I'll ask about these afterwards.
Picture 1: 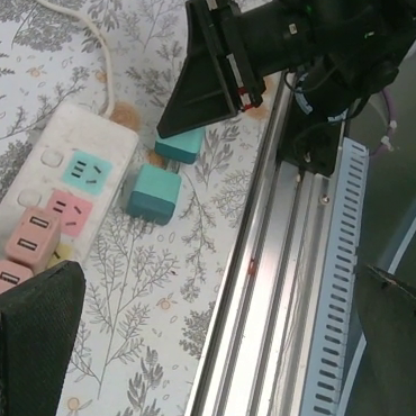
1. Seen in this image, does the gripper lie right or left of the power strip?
right
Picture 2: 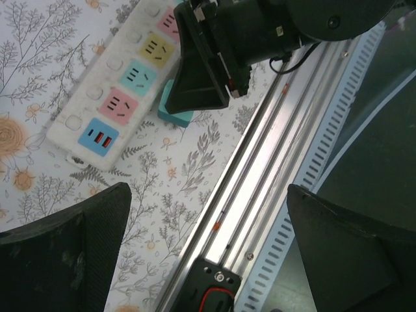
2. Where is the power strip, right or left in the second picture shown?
left
